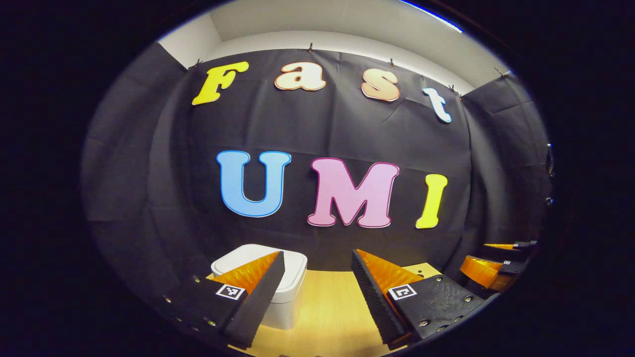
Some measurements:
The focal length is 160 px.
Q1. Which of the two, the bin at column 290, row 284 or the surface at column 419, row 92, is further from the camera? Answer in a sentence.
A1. Checking the bin at column 290, row 284 against the surface at column 419, row 92, the farther from the camera turns out to be the surface at column 419, row 92.

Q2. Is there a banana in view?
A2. No, there is no banana in view.

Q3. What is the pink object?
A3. It is a big letter M.

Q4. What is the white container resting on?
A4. It is resting on a light wooden surface.

